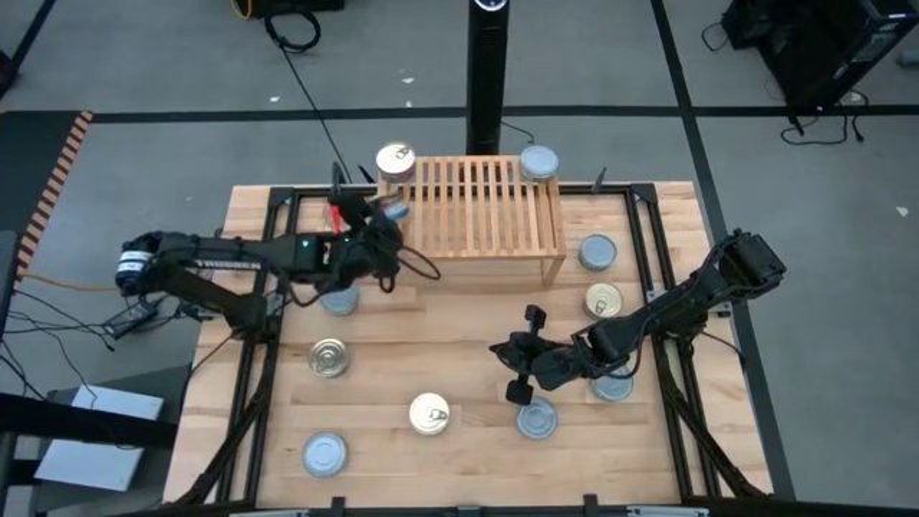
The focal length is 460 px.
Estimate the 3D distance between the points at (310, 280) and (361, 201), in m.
0.166
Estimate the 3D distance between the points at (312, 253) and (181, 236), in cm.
18.5
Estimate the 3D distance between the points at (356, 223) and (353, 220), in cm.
0.7
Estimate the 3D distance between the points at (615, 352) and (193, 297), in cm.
71.8
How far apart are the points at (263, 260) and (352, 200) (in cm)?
17.8
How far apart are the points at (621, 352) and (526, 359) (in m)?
0.158
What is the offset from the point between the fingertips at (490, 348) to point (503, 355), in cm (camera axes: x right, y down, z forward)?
2.2, 0.7, -3.7
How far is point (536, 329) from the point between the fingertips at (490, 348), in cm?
10.6
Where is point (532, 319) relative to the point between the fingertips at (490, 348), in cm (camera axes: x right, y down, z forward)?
7.4, -6.6, -5.9
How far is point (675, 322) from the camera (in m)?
0.910
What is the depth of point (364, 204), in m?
0.794
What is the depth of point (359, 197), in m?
0.785
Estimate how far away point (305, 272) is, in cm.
69.2
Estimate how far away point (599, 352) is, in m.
0.760
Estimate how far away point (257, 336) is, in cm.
94.2
